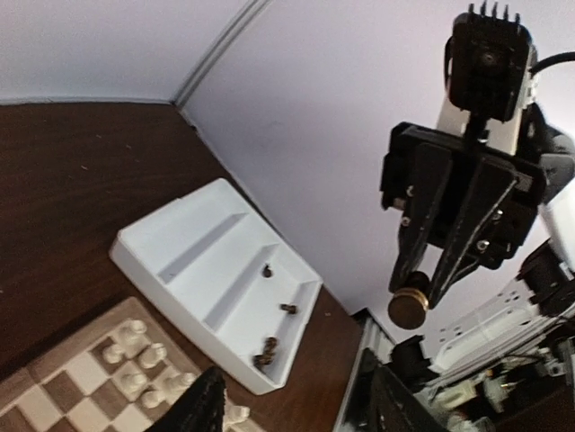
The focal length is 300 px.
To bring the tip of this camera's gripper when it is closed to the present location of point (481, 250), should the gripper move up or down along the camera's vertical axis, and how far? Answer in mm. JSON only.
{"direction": "up", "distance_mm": 38}

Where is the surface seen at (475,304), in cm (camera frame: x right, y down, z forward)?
(43.4, 19.2, 62.4)

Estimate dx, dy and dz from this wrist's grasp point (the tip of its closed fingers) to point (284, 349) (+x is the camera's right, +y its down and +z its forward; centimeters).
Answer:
(-1.7, 12.3, 30.9)

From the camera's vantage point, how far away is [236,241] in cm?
51.6

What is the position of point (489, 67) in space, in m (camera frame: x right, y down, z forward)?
(0.086, -0.070, 0.103)

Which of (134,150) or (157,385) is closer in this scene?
(157,385)

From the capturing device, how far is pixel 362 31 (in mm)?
539

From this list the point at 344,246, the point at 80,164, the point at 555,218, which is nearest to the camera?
the point at 555,218

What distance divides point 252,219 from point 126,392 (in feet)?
1.233

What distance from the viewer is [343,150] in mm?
624

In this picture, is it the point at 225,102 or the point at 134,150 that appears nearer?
the point at 134,150

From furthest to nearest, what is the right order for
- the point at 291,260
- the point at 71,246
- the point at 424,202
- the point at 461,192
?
the point at 291,260 > the point at 71,246 > the point at 461,192 > the point at 424,202

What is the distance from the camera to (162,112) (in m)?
0.598

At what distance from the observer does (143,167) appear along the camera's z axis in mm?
455

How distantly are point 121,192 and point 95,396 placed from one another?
0.950ft

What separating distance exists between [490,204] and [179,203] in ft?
1.309

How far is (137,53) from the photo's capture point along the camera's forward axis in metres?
0.474

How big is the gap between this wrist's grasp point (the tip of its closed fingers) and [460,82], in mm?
148

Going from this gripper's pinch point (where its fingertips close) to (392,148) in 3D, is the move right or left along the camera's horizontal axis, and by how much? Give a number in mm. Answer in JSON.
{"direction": "right", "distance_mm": 57}

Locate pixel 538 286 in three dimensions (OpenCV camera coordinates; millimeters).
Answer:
(353, 90, 335)

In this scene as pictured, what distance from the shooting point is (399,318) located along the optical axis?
11.5 cm

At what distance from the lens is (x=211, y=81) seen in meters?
0.678

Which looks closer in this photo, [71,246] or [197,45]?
[71,246]

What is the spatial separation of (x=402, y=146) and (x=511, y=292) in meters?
0.355

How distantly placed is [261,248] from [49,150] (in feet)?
1.310

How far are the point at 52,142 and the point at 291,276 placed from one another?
475 millimetres

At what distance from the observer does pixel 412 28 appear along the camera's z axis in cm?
50.3
